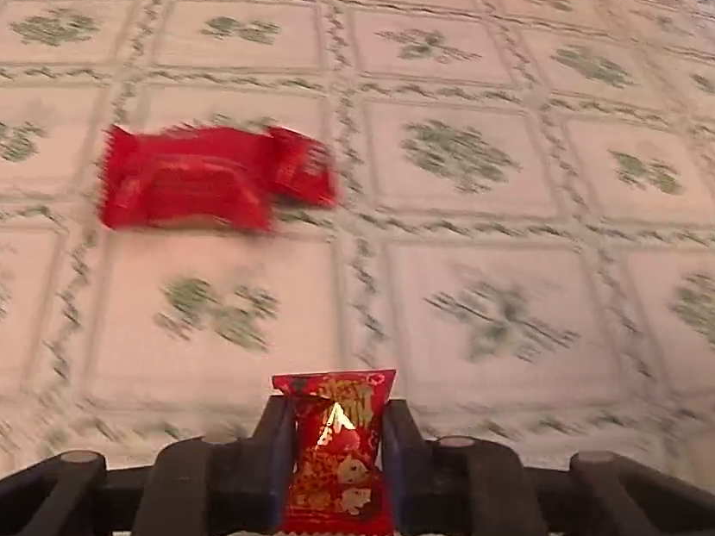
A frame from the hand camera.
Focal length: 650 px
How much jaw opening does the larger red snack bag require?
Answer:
3.5 centimeters.
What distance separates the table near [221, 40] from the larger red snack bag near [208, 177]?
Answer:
13.1 centimeters.
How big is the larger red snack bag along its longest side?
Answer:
6.0 centimeters.
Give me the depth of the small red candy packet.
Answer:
13.4 centimeters.
